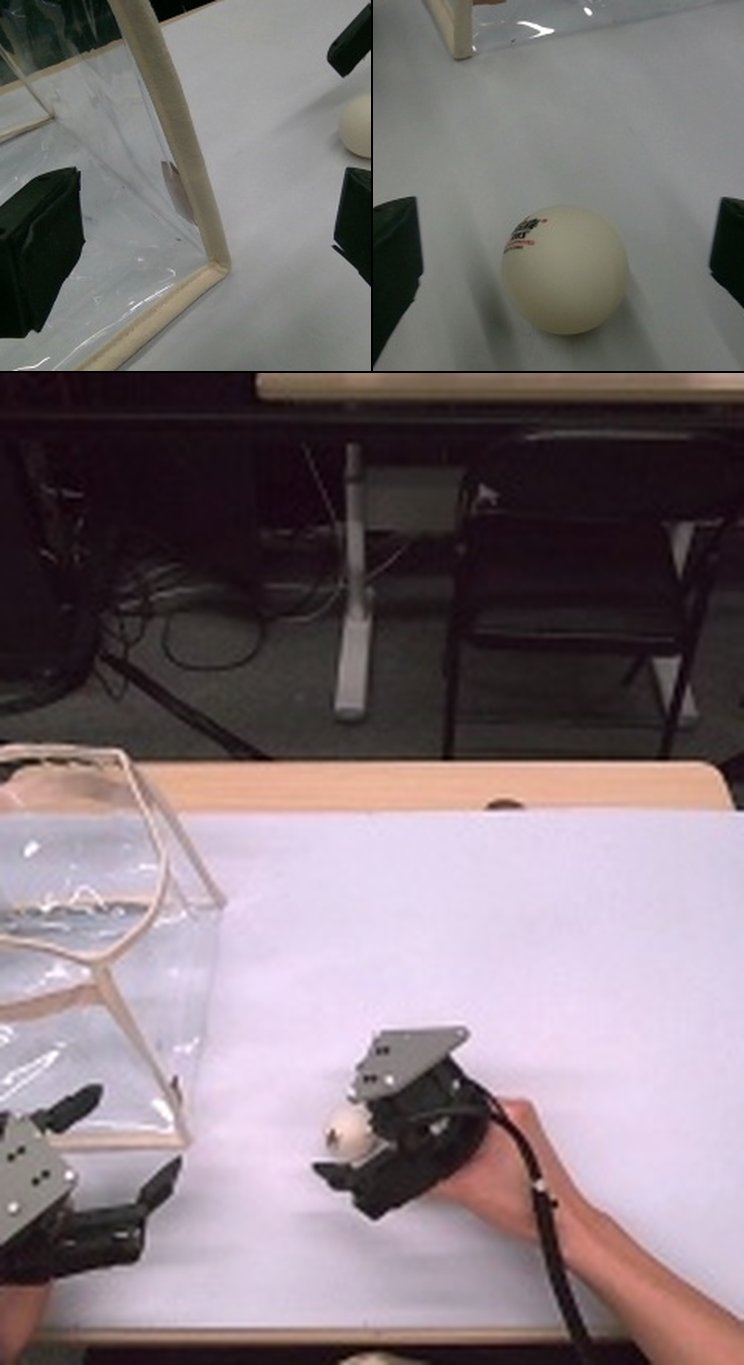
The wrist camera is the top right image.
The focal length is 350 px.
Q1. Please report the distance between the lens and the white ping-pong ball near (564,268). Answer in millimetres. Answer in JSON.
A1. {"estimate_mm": 95}

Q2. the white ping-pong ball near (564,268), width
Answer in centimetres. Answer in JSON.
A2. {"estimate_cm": 3.8}

